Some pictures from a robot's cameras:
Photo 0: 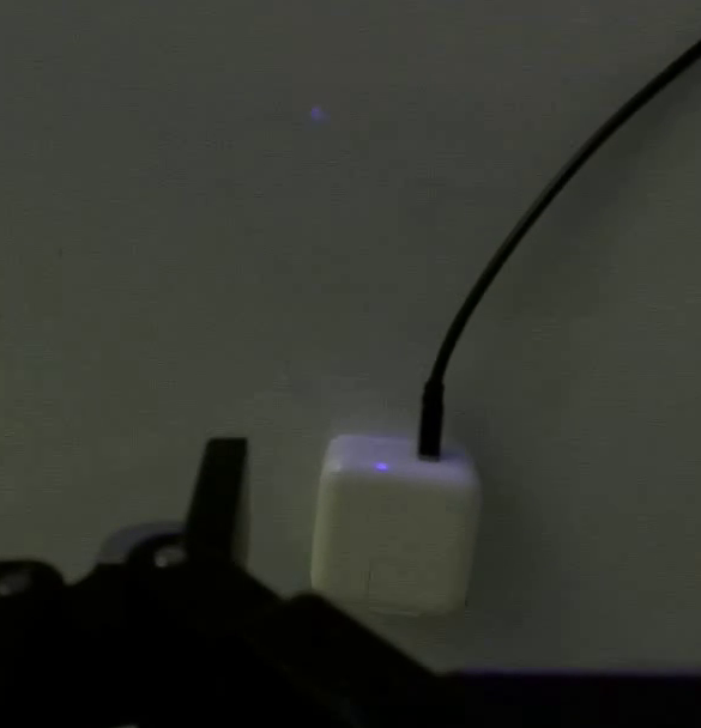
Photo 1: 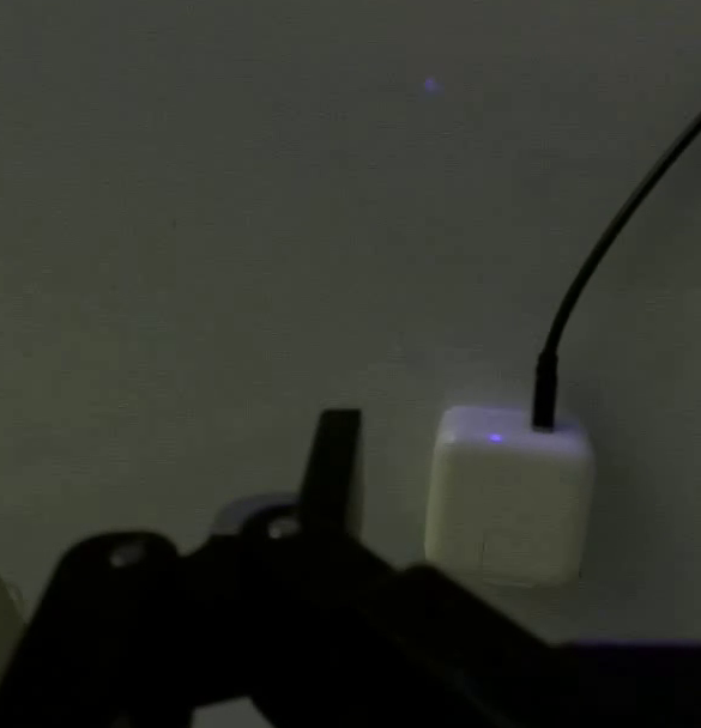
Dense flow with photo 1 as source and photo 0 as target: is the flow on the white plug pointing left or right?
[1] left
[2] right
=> 1
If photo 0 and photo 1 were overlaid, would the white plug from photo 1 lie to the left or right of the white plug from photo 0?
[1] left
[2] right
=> 2
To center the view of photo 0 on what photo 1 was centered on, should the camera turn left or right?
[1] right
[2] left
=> 2
